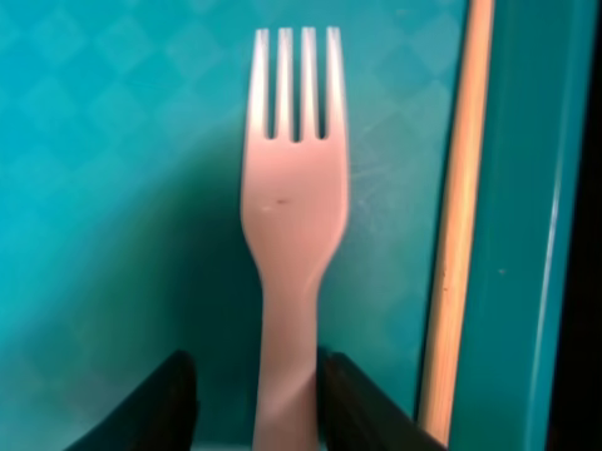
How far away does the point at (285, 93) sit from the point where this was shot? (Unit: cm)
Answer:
Estimated at 9.9 cm.
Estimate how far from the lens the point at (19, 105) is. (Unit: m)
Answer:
It's 0.098 m away.
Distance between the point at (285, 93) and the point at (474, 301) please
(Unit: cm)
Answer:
Around 6.7 cm.
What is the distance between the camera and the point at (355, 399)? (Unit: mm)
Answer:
The camera is 71 mm from the point at (355, 399).
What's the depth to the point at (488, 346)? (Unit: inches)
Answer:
The camera is 3.9 in from the point at (488, 346).
